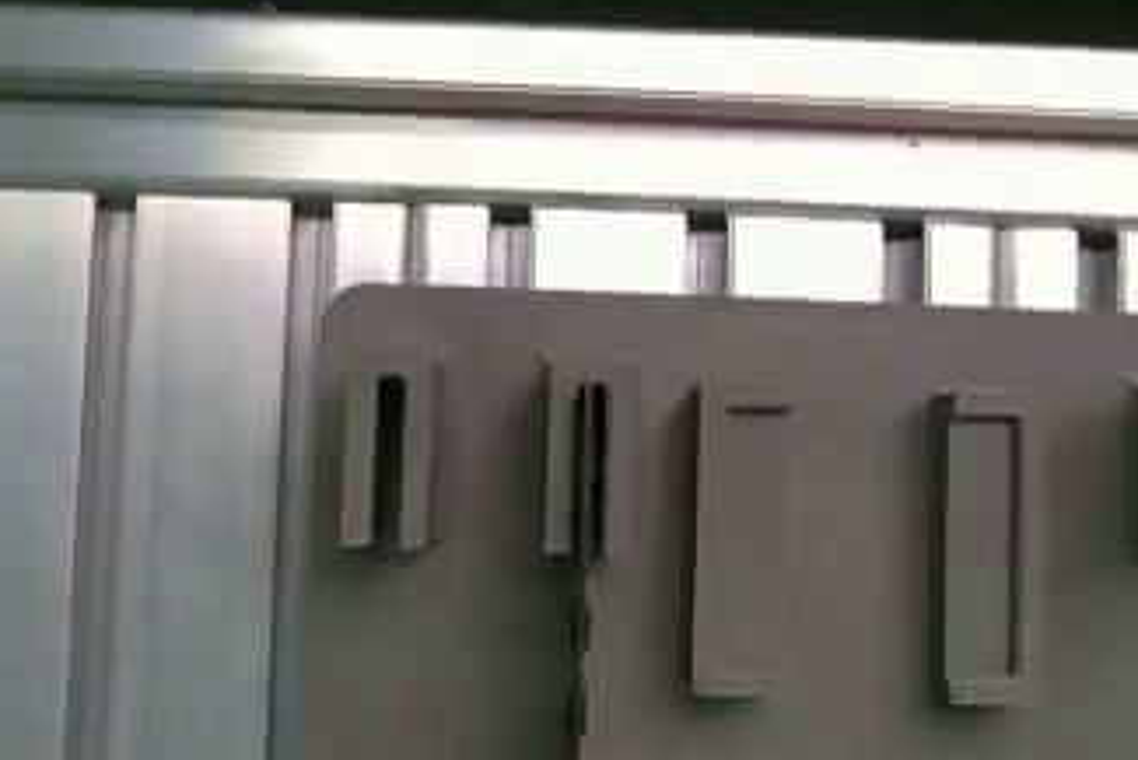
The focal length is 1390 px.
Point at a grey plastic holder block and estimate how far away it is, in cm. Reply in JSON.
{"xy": [992, 502], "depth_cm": 26.1}
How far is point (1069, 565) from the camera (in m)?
0.269
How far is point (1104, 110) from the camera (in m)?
0.281
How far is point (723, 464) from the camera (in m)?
0.260
